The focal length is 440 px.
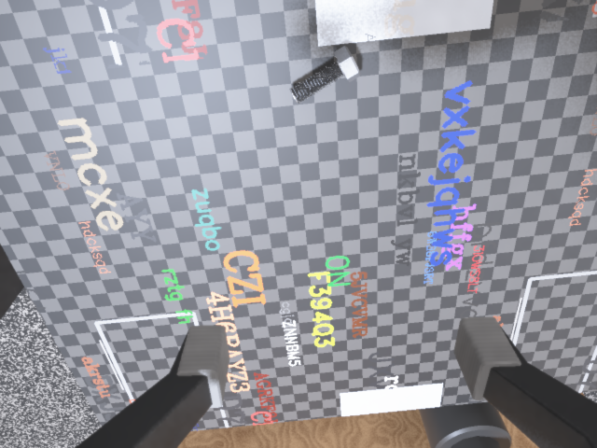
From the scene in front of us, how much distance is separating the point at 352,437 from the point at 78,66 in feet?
1.839

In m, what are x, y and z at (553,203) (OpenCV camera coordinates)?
(0.204, -0.016, 0.356)

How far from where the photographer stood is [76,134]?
307 mm

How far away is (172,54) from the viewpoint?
282 mm

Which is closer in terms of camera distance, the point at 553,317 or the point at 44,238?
the point at 44,238

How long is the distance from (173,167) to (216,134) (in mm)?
41

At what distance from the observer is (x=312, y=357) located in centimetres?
43.9

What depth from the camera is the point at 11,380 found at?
1403 millimetres

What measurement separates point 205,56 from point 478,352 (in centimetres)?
24.2

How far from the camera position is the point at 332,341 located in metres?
0.429

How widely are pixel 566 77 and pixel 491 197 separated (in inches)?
3.81

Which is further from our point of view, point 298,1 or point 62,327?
point 62,327

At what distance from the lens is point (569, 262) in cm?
39.0

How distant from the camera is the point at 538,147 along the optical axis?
0.329 m

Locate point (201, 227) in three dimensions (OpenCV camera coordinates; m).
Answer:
(-0.077, 0.003, 0.352)

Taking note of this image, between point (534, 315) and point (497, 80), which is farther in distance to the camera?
point (534, 315)

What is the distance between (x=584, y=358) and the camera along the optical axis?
1.513ft
